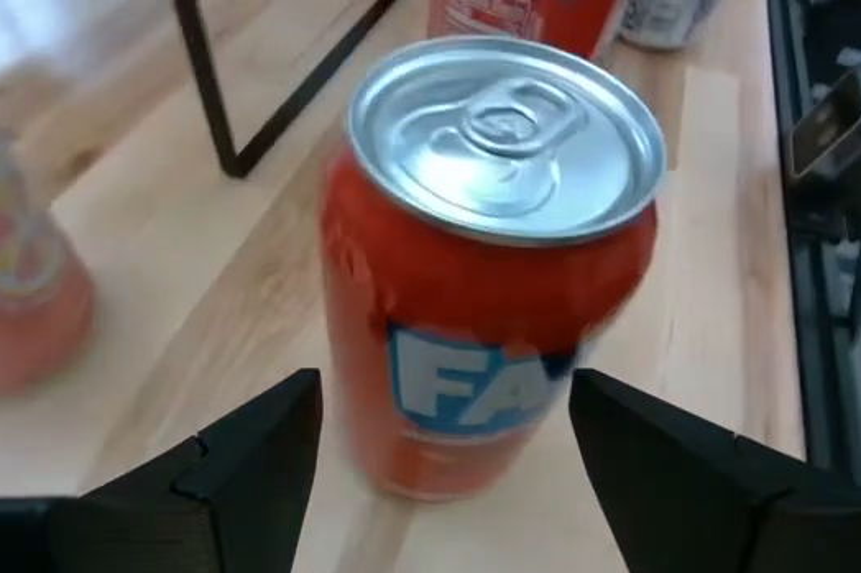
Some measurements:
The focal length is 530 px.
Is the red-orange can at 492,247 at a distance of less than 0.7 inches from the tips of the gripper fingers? No
